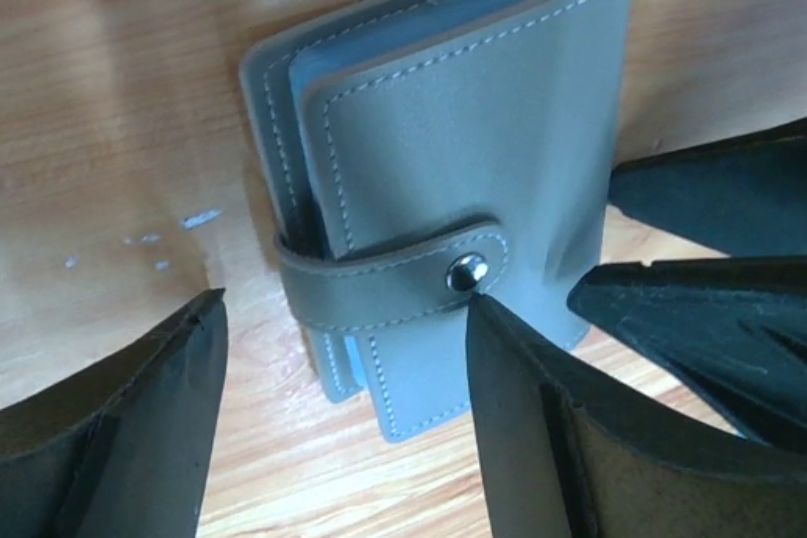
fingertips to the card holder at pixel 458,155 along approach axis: 1.0 cm
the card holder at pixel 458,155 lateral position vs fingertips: right 2.1 cm
